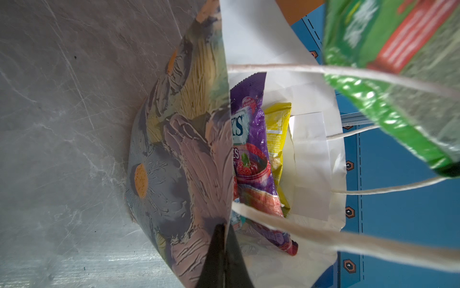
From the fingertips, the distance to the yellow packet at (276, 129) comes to 6.5 inches.
